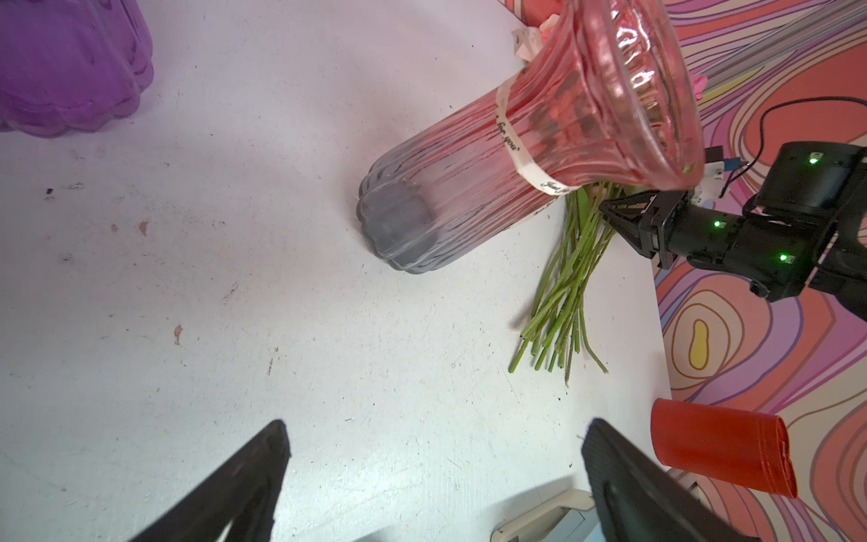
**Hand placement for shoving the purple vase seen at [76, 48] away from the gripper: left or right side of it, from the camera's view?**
right

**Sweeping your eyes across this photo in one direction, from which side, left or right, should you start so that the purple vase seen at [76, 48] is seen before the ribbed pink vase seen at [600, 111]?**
left

